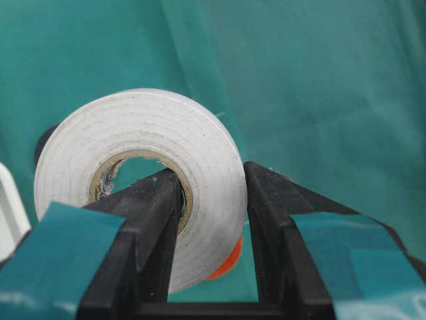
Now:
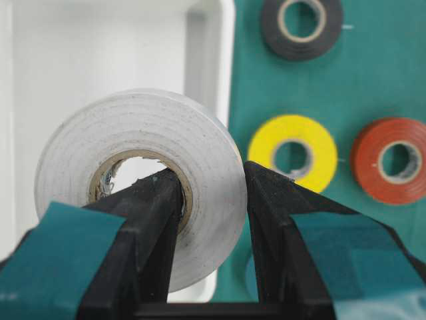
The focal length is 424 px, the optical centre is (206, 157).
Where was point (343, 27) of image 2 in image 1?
hidden
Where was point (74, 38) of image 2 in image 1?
out of view
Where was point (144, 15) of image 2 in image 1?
out of view
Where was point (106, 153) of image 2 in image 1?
moved
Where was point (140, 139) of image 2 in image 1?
moved
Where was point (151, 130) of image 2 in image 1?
moved
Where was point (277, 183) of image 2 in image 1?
on the gripper
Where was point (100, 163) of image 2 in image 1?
moved
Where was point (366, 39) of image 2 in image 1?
hidden
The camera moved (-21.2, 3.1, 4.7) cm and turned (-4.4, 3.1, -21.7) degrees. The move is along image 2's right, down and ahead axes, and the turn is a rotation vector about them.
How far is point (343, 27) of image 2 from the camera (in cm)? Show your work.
Match in image 1: hidden, so can't triangulate
Depth by eye ≈ 36.2 cm
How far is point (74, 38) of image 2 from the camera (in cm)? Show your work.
Match in image 1: out of view, so can't triangulate
Depth by eye ≈ 37.9 cm
